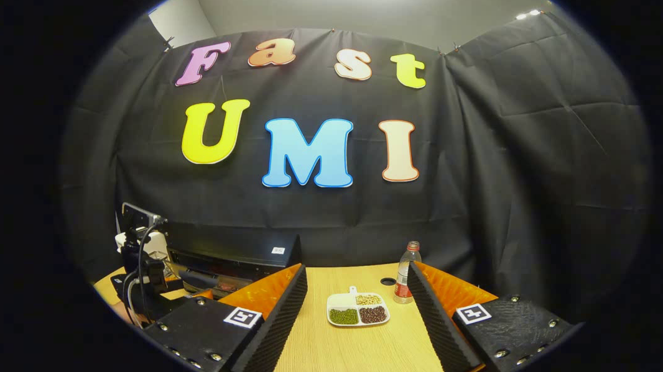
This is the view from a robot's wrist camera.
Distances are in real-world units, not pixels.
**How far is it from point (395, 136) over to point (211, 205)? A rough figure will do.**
Straight-line distance, point (395, 136) to point (211, 205): 816 mm.

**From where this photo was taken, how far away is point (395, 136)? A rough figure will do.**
The estimated depth of point (395, 136) from the camera is 809 mm.

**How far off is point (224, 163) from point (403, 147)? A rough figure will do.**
Straight-line distance, point (403, 147) to point (224, 163): 739 mm.

